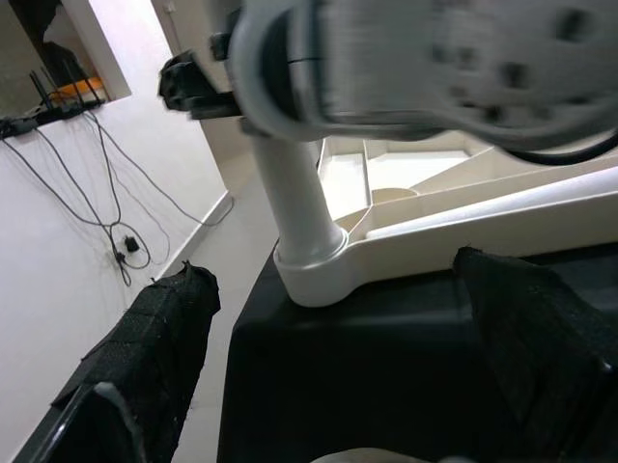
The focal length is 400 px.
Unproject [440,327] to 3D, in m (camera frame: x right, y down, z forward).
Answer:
(0.067, 0.051, 0.205)

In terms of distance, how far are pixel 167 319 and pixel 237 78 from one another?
109mm

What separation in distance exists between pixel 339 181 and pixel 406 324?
0.721ft

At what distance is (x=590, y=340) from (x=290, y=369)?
19.3 cm

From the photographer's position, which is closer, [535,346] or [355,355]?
[535,346]

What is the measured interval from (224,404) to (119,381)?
207 millimetres

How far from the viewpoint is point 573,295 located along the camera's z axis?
71mm

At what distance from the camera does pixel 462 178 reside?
0.307m

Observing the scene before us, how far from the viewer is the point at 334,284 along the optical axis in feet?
0.761

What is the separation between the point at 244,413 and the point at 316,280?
95 mm

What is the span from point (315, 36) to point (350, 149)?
0.355 metres

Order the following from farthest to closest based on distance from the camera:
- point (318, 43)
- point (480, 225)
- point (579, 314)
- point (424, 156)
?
point (424, 156) > point (480, 225) > point (318, 43) > point (579, 314)

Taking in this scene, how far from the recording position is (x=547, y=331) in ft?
0.221

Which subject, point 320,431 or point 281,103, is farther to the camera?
point 320,431

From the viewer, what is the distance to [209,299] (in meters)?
0.097

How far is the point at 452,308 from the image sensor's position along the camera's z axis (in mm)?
210

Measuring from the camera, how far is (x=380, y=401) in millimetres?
219

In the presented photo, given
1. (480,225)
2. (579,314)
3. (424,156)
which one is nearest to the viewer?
(579,314)

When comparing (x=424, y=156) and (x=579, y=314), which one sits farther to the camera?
(x=424, y=156)

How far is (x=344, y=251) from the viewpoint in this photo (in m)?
0.234

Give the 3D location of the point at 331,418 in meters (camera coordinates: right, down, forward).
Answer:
(0.012, 0.111, 0.230)

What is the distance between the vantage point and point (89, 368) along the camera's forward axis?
6.3cm

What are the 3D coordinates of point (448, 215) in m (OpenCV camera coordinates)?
(0.081, -0.009, 0.232)
